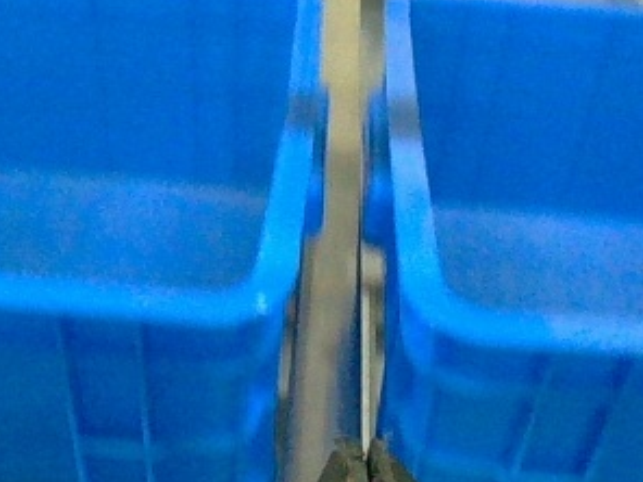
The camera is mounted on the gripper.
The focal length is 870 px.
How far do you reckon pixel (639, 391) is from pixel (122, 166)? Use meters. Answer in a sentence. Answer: The estimated distance from pixel (122, 166) to pixel (639, 391) is 0.419 meters.
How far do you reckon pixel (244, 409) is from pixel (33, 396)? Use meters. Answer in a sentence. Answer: The estimated distance from pixel (33, 396) to pixel (244, 409) is 0.080 meters.
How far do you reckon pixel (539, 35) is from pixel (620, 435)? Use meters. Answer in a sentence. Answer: The estimated distance from pixel (620, 435) to pixel (539, 35) is 0.313 meters.
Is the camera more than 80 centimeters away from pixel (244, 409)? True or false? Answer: False
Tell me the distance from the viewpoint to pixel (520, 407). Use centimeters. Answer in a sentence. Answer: The camera is separated from pixel (520, 407) by 31.1 centimeters.
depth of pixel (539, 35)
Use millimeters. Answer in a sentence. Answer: The z-distance from the camera to pixel (539, 35) is 559 millimeters.
